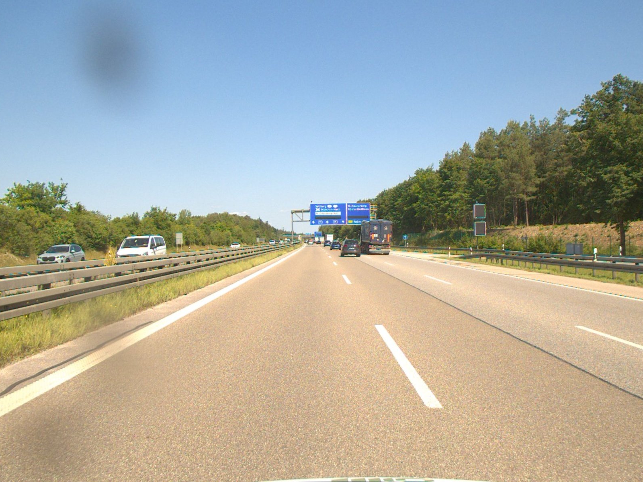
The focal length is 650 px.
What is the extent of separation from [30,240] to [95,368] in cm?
6824

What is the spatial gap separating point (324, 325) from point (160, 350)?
3483 mm

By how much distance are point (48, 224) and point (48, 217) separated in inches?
124

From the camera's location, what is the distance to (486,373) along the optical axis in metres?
7.40

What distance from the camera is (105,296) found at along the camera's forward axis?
44.1ft

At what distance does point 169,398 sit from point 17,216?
73.8 meters

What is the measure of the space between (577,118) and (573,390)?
57531mm

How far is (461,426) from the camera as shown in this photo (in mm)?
5368

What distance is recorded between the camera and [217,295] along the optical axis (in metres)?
17.6

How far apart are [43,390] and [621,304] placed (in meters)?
13.5

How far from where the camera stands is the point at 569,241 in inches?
2944

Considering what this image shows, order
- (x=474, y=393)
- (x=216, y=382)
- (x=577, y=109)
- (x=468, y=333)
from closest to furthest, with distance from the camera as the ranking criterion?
(x=474, y=393)
(x=216, y=382)
(x=468, y=333)
(x=577, y=109)

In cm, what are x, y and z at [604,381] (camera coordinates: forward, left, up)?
(706, -312, -148)

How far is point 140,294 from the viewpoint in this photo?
14473mm

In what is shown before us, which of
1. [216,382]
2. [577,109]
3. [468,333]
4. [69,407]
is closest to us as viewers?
[69,407]

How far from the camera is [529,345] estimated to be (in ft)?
31.2

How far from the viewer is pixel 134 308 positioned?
13.6 meters

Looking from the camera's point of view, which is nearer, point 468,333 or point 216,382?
point 216,382

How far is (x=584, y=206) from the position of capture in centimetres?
5911

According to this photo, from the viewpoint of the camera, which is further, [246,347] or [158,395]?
[246,347]

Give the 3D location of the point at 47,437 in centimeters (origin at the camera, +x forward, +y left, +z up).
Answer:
(514, 213, -145)

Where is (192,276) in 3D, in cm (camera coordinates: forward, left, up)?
(2092, 412, -108)

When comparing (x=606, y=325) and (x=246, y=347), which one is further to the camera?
(x=606, y=325)
